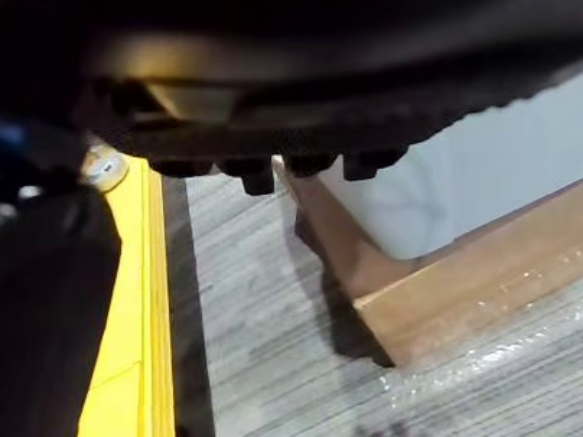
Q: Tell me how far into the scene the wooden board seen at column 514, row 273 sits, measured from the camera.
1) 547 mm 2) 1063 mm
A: 1)
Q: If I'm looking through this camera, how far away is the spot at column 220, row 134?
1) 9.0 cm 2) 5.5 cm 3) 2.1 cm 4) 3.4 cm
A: 2)
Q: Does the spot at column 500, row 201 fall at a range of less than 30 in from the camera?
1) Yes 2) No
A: 1)
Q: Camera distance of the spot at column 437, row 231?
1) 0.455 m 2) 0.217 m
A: 1)
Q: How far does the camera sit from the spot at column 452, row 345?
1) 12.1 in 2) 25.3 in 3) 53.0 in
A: 2)
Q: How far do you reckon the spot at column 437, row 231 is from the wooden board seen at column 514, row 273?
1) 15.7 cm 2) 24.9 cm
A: 1)
